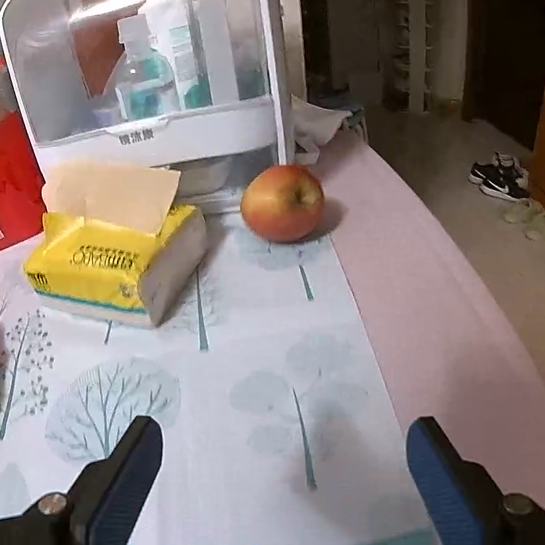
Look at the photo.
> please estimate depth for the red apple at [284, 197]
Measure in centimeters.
30.8
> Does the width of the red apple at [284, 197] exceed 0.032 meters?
Yep
